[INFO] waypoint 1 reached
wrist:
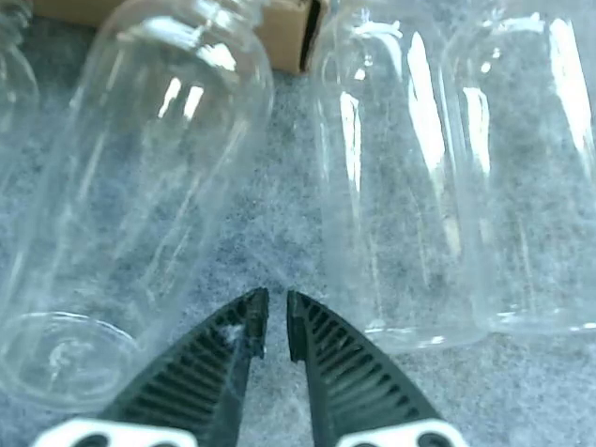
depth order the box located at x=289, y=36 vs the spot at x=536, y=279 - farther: The spot at x=536, y=279.
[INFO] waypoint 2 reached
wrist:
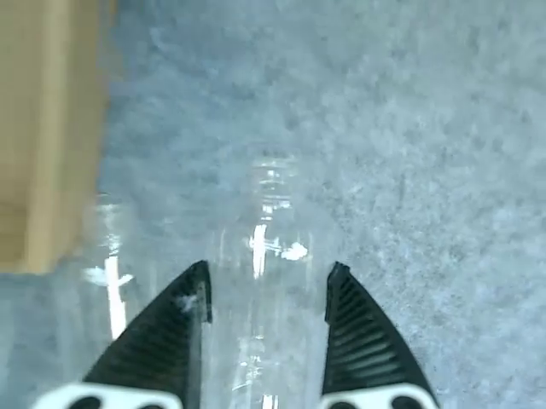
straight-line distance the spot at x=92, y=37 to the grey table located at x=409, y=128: 12cm.
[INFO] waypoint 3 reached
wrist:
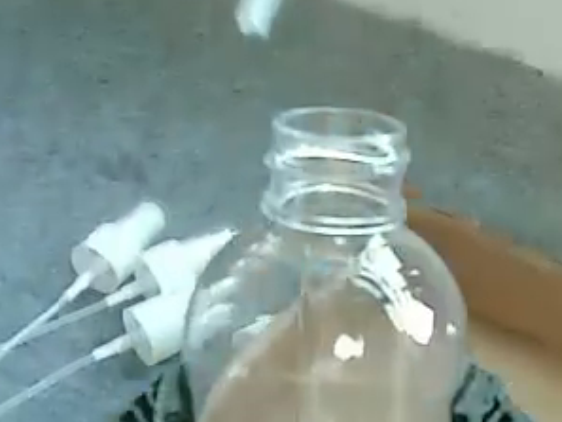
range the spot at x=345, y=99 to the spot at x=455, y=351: 35cm.
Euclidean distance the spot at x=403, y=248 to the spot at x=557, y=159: 33cm.
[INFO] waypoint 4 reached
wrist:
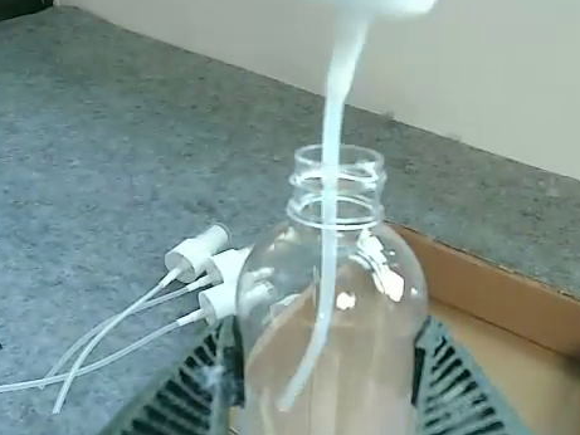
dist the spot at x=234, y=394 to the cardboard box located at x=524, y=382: 23cm.
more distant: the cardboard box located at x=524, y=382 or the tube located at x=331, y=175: The cardboard box.
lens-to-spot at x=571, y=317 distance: 29cm.
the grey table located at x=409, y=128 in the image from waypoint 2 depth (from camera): 16cm.
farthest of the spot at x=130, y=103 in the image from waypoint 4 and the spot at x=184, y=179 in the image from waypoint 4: The spot at x=130, y=103 in the image from waypoint 4.
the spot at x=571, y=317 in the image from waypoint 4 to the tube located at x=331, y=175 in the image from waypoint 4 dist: 23cm.
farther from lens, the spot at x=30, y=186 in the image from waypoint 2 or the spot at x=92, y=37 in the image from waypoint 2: The spot at x=30, y=186 in the image from waypoint 2.
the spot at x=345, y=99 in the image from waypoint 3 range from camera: 45cm.
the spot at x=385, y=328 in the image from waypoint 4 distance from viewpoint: 11cm.
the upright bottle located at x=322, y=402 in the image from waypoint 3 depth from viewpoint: 11cm.
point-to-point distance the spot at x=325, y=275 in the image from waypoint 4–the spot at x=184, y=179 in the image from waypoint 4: 34cm.
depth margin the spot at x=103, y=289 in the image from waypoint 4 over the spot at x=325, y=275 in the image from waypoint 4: 24cm.
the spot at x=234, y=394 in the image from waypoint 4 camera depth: 11cm.
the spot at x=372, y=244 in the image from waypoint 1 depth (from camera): 14cm.
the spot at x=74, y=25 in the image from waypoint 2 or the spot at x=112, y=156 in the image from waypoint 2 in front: The spot at x=74, y=25 in the image from waypoint 2.
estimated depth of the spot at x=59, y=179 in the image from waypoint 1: 14cm.
